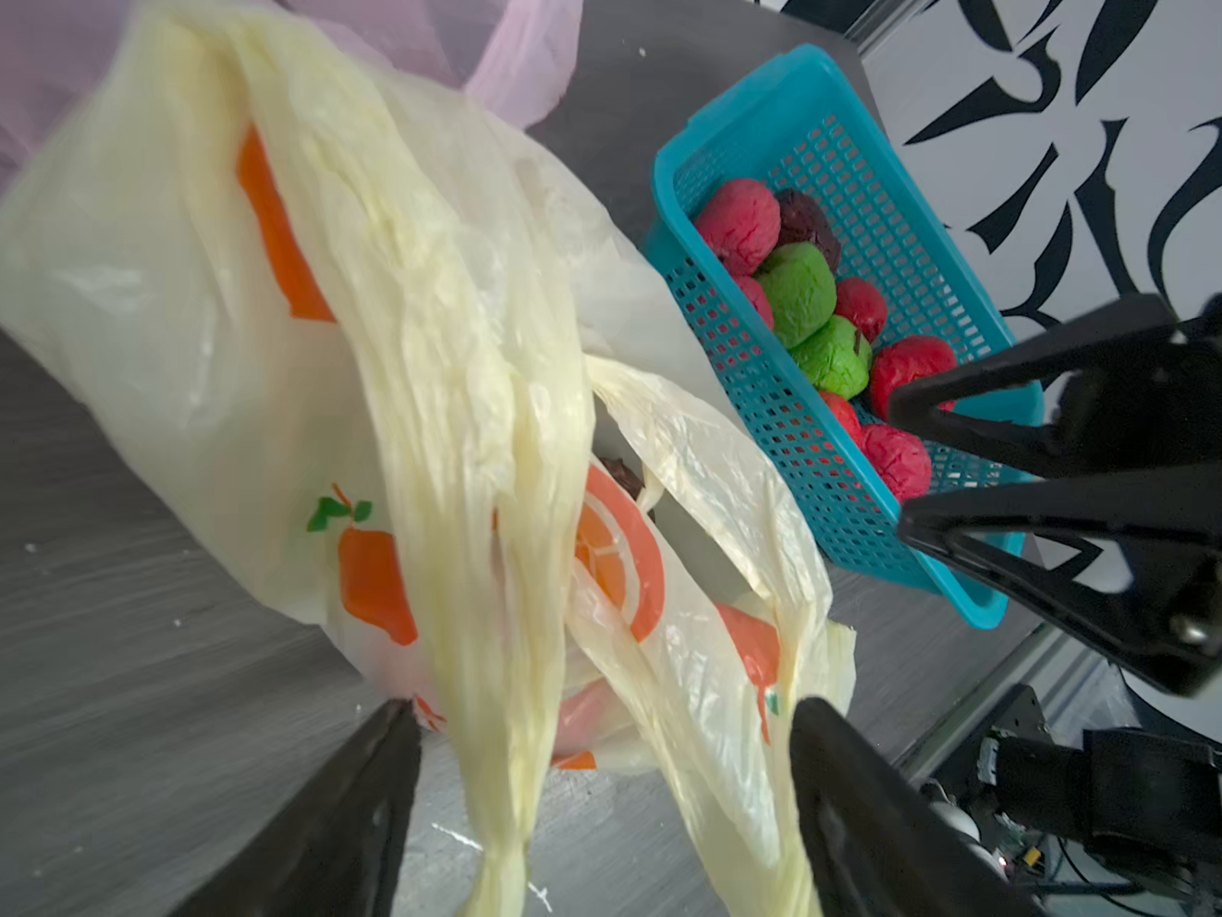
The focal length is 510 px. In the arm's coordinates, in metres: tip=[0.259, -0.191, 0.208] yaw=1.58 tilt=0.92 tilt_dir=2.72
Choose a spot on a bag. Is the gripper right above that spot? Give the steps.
Bag: pixel (247, 250)
Going straight down, the gripper lands at: (405, 672)
Gap right in the picture ~ -0.069 m
Gap up in the picture ~ 0.081 m
Picture right, in the arm's axes = (cos(yaw), sin(yaw)) = (cos(1.58), sin(1.58)) = (-0.009, 1.000)
Picture up, in the arm's axes = (-sin(yaw), cos(yaw)) = (-1.000, -0.009)
Move = gap right * picture right + gap up * picture up = -0.069 * (-0.009, 1.000) + 0.081 * (-1.000, -0.009) = (-0.080, -0.070) m
Target = tip + move = (0.259, -0.191) + (-0.080, -0.070) = (0.179, -0.261) m
Distance to move = sqrt((-0.080)**2 + (-0.070)**2) = 0.106 m
Lined up (within 0.02 m)? 0.106 >= 0.02, so no
